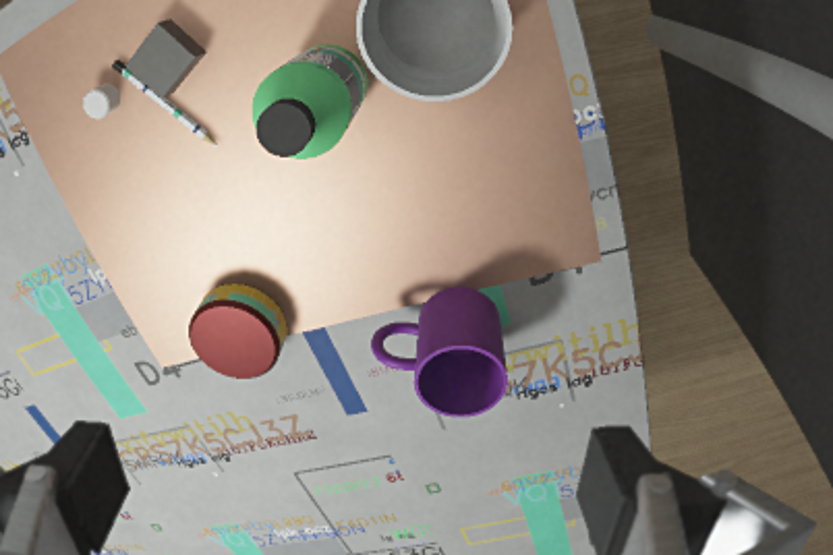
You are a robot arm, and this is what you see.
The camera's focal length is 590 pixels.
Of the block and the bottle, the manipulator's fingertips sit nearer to the bottle.
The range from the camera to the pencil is 40 cm.
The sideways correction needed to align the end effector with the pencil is 16 cm to the left.
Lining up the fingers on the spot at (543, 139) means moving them 12 cm to the right and 2 cm up.
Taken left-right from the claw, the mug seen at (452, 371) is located 6 cm to the right.
